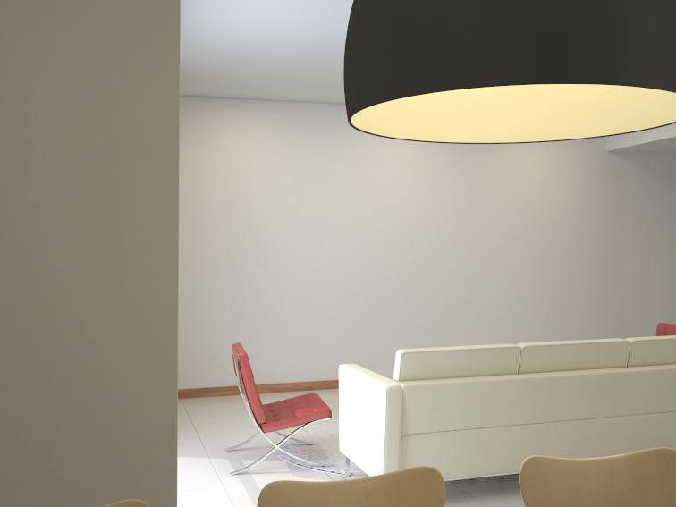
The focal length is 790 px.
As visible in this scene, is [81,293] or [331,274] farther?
[331,274]

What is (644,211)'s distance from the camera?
395 inches

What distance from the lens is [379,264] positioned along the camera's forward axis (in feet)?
29.6

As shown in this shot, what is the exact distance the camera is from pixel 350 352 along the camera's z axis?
8931mm

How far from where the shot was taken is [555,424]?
487 cm

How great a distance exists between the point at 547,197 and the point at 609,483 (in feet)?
25.1

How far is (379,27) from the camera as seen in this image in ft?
3.82

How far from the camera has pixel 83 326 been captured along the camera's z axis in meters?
2.61

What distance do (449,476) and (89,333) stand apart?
278 cm

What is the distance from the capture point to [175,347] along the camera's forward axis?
2689mm

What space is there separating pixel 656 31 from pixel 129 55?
1983 mm

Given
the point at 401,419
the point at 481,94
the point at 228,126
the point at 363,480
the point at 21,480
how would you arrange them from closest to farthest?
the point at 481,94 < the point at 363,480 < the point at 21,480 < the point at 401,419 < the point at 228,126

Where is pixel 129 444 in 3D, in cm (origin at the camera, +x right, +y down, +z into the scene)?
(-68, 62, 265)

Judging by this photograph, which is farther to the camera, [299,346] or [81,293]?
[299,346]

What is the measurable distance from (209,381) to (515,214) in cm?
407

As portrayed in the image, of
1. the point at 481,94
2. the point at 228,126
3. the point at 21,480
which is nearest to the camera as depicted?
the point at 481,94

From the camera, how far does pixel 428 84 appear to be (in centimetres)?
110

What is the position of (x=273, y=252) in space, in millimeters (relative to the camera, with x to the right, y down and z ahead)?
(-705, -14, 8698)

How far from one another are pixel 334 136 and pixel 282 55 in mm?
2217

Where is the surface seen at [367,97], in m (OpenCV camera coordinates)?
(0.05, -0.24, 1.20)

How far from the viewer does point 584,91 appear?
155 cm

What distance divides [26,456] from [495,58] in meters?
2.12

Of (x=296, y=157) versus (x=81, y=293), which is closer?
(x=81, y=293)
